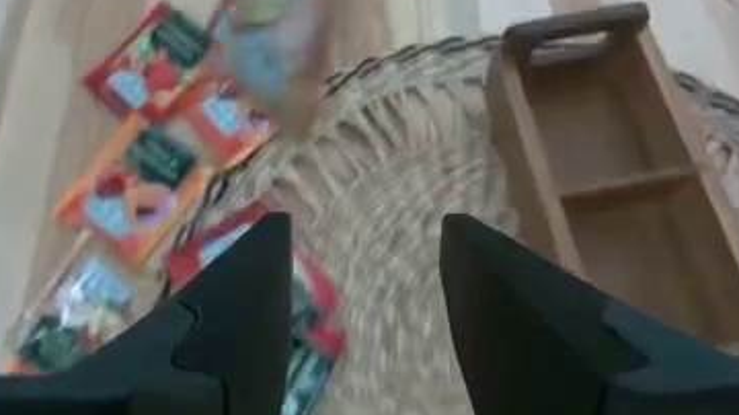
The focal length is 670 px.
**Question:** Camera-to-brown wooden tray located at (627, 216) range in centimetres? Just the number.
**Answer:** 33.0

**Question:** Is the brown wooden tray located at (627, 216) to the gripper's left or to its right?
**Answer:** right

